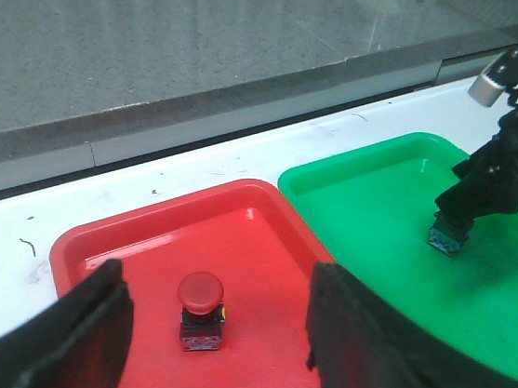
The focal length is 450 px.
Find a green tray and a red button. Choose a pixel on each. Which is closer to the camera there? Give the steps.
Green tray: pixel (366, 198), depth ≈ 57.4 cm
Red button: pixel (201, 287), depth ≈ 37.8 cm
Depths: 37.8 < 57.4
Closer to the camera: red button
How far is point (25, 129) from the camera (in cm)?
51.3
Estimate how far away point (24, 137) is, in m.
0.518
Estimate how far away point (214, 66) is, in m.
0.627
